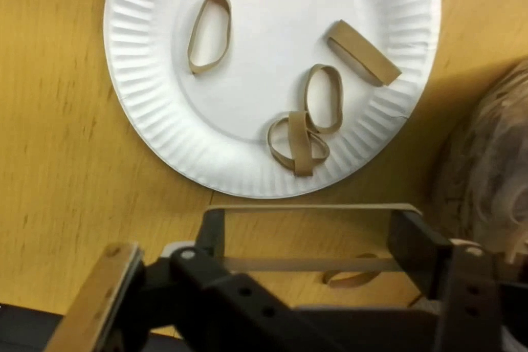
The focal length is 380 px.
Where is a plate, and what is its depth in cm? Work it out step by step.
Pixel: (201, 116)
Edges: (118, 99), (418, 99)
Size in the image = 418 - 118 = 300 px
Real size ~ 21.5 cm
Distance = focal length * real size / size in the image = 380 * 21.5 / 300 = 27.2 cm
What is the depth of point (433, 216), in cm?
31.3
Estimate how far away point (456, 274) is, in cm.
10.5
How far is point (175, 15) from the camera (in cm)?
25.6
